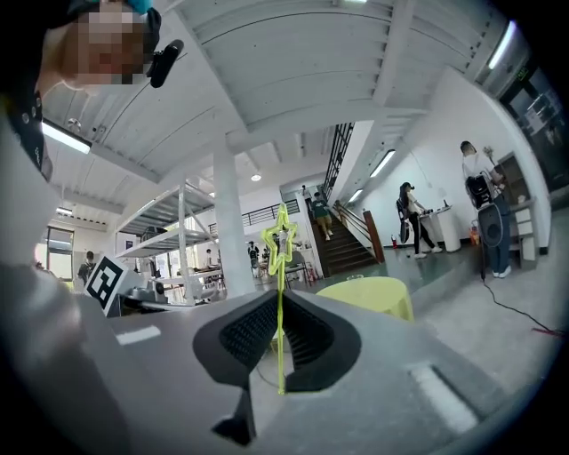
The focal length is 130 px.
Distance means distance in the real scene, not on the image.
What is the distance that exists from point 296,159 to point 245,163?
9.961ft

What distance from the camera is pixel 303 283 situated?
2825 mm

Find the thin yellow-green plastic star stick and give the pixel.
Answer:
(277, 266)

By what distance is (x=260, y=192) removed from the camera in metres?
7.896

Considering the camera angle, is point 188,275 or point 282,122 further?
point 282,122

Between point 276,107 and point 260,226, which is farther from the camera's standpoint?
point 260,226

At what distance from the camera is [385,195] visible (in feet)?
11.472

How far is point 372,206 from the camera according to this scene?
445.1 centimetres

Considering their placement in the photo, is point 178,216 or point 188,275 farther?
point 178,216

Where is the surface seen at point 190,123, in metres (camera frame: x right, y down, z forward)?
(-1.181, -1.284, 1.265)

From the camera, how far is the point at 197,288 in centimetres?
170.3

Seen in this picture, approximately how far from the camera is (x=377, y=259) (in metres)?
2.675

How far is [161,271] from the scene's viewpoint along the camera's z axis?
4420 mm

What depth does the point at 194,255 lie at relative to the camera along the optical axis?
6.650 m

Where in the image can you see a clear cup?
(356,277)

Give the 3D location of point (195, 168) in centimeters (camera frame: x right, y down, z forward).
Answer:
(-134.5, -85.9, 174.3)

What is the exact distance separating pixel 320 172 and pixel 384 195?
4504 mm

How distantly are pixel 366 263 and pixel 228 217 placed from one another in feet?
10.081

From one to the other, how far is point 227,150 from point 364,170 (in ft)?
11.898
